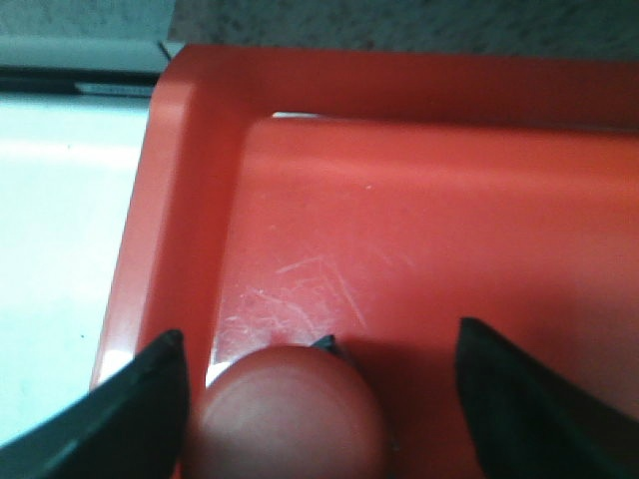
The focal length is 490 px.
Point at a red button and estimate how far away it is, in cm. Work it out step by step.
Location: (295, 413)
Endpoints: (196, 412), (380, 412)
Size in pixels = 380 - 196 = 184 px
True size ~ 3.4 cm
Distance from the camera = focal length * true size / size in pixels = 490 * 3.4 / 184 = 9.1 cm
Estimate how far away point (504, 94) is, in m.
0.156
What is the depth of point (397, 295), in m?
0.168
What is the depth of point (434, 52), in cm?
13.0
